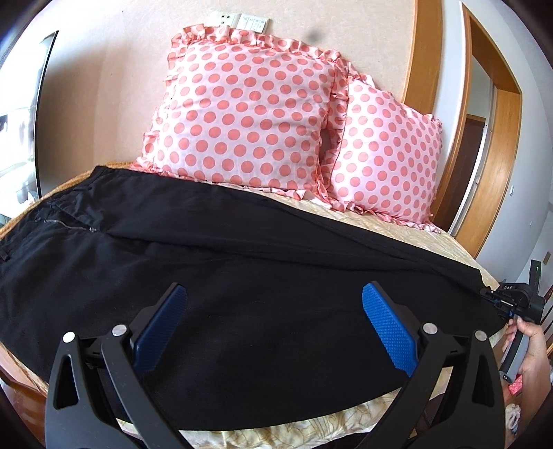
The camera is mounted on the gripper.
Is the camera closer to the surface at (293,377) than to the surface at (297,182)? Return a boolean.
True
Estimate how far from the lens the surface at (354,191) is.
0.529 metres.
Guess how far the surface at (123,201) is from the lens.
0.300 metres.
